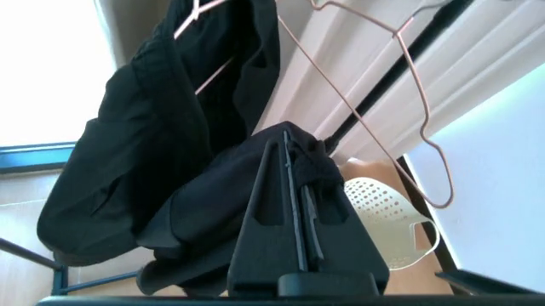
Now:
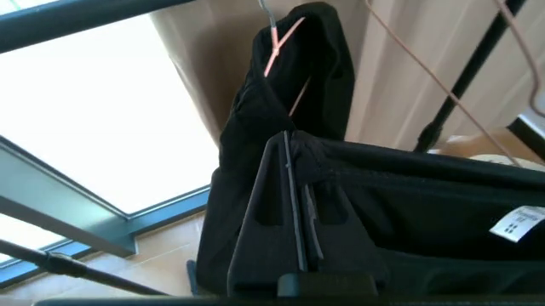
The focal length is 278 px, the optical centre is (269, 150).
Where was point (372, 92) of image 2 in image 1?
[296, 93]
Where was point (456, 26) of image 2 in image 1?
[378, 61]
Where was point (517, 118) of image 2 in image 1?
[402, 156]
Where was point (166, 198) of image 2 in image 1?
[51, 138]
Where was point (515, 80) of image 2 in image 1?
[409, 124]
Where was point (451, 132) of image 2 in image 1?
[352, 153]
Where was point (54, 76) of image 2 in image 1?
out of view
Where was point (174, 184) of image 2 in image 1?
[65, 125]
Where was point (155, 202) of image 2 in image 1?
[35, 139]
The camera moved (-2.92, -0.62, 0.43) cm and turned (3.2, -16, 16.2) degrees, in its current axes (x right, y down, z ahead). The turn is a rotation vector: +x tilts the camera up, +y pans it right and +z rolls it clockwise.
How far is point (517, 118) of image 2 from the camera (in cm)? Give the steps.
Match in image 1: (402, 156)
Lens distortion: small
With the camera's turn undone = (402, 156) rotated by (-3.2, 16, -16.2) degrees = (512, 117)
Shift in x = 512 - 517 = -5 px, too small to triangulate
Depth by eye ≈ 133.3 cm
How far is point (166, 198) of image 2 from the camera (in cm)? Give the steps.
Match in image 1: (51, 138)
Lens distortion: small
With the camera's turn undone = (51, 138) rotated by (-3.2, 16, -16.2) degrees = (161, 196)
Shift in x = 161 - 166 = -5 px, too small to triangulate
Depth by eye ≈ 132.6 cm
